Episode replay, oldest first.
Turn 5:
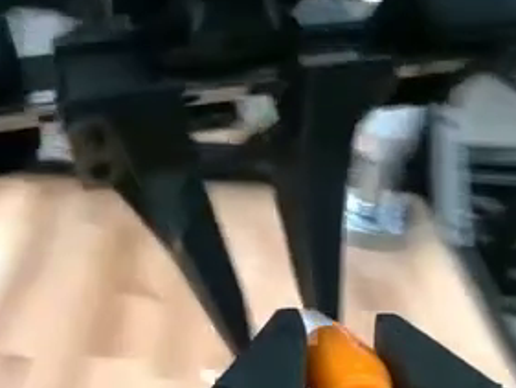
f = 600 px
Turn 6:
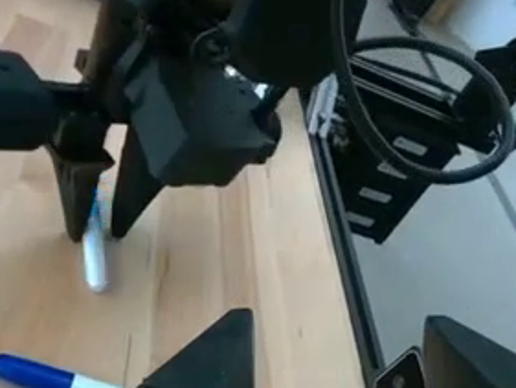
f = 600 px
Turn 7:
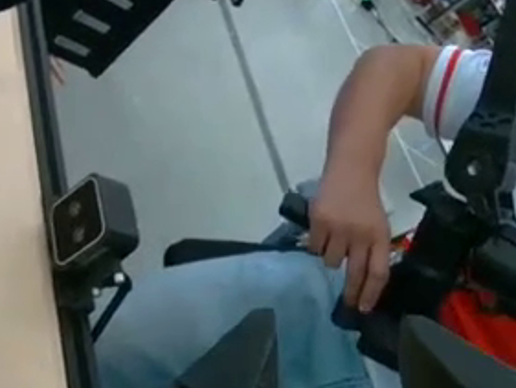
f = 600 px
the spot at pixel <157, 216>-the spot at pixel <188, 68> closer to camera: the spot at pixel <157, 216>
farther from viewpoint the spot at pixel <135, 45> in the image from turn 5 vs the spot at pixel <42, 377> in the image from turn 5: the spot at pixel <42, 377> in the image from turn 5
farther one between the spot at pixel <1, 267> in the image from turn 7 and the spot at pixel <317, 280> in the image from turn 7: the spot at pixel <317, 280> in the image from turn 7
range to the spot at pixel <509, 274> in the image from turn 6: 87.1 inches
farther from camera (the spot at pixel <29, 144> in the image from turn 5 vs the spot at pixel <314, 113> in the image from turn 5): the spot at pixel <29, 144> in the image from turn 5
